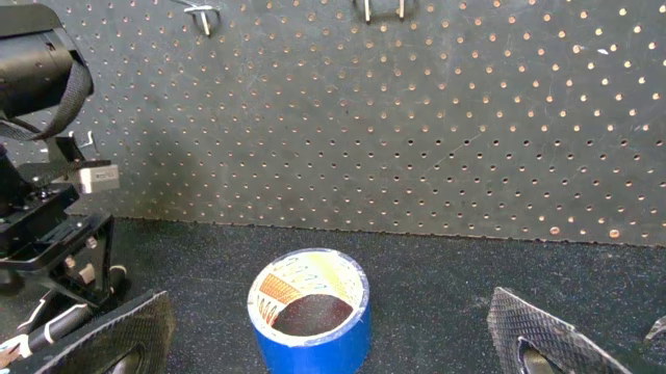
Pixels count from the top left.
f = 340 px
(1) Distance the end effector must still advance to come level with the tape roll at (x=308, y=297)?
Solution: Approx. 151 millimetres
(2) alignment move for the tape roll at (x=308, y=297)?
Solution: Left by 24 millimetres and down by 158 millimetres
